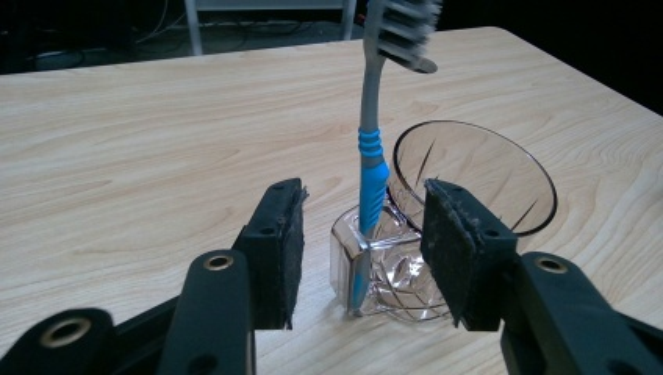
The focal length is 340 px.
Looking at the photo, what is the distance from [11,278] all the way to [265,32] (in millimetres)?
1967

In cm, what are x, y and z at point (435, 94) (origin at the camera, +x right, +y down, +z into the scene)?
(12.3, -11.1, 40.4)

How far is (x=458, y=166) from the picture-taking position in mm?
202

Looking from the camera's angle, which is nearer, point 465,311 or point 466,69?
point 465,311

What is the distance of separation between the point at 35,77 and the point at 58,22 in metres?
1.54

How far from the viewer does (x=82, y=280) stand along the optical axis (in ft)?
0.66

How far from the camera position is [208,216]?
243 millimetres

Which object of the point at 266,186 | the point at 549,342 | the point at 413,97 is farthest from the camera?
the point at 413,97

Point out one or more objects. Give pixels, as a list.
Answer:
- clear cut-pattern glass (407, 282)

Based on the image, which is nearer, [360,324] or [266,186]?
[360,324]

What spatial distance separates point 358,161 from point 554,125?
0.25 meters

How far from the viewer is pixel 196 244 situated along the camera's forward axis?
0.742 ft

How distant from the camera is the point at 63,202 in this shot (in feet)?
0.77

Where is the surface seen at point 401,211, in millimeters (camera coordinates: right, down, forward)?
(31, 11, 153)

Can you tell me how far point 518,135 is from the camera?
14.47 inches

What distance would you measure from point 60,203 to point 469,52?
1.717ft

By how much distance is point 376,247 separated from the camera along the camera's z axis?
0.14 metres

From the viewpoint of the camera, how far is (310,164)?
0.29m
